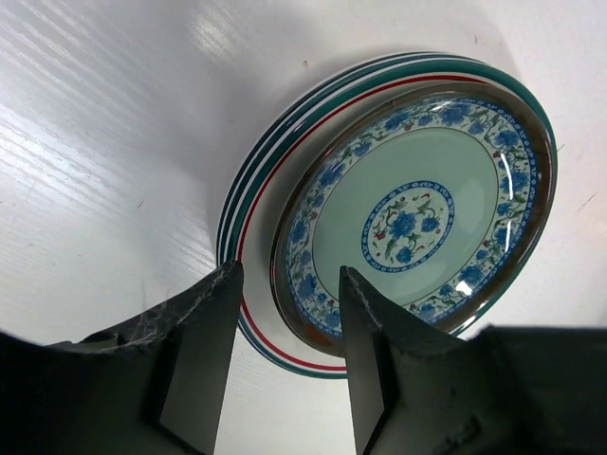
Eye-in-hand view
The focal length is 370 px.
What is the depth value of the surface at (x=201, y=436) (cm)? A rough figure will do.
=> 10 cm
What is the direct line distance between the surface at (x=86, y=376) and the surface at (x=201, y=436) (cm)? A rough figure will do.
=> 6 cm
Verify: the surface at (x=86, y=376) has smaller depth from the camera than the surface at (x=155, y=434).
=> yes
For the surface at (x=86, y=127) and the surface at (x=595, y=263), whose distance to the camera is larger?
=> the surface at (x=595, y=263)
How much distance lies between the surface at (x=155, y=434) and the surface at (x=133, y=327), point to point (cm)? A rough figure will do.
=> 2 cm
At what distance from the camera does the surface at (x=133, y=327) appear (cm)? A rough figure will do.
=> 8 cm
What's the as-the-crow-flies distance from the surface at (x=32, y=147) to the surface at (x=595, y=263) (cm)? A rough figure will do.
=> 38 cm
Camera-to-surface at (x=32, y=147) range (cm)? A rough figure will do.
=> 14 cm
